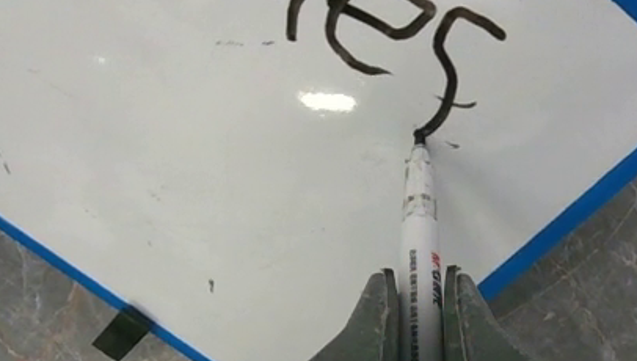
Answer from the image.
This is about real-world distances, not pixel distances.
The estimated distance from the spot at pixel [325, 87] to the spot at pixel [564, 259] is one hundred seventy-seven millimetres.
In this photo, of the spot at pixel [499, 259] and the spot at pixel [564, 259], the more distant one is the spot at pixel [564, 259].
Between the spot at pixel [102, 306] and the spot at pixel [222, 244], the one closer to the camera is the spot at pixel [222, 244].
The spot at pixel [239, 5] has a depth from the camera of one hundred eighty-nine millimetres.
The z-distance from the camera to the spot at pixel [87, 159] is two hundred forty-two millimetres.
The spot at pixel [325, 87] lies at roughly one hundred ninety-one millimetres from the camera.
